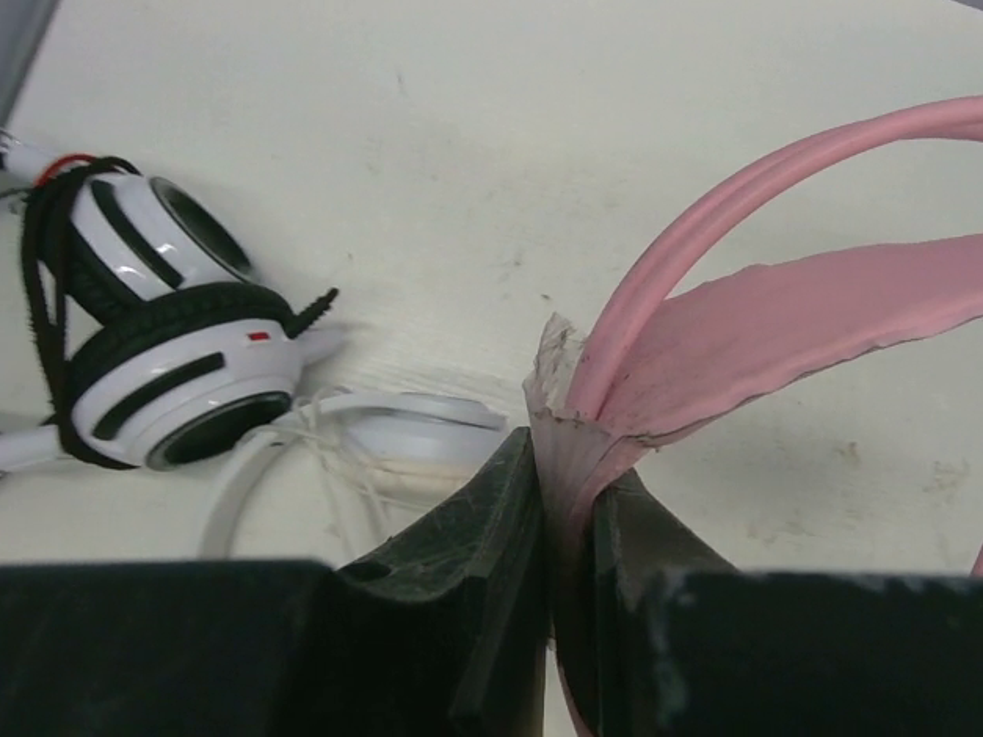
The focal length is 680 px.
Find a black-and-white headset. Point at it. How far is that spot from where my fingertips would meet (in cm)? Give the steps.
Where the fingertips would meet: at (570, 446), depth ≈ 14.9 cm
Black-and-white headset: at (184, 375), depth ≈ 27.8 cm
Forward = object depth - fingertip depth = 27.8 - 14.9 = 12.9 cm
Right of the fingertips ≈ -16.4 cm
Down from the fingertips ≈ -1.4 cm
Total distance = √(forward² + right² + down²) = √(12.9² + (-16.4)² + (-1.4)²) = 20.9 cm
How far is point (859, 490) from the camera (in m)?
0.422
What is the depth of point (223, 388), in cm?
28.7
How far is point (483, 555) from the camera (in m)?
0.079
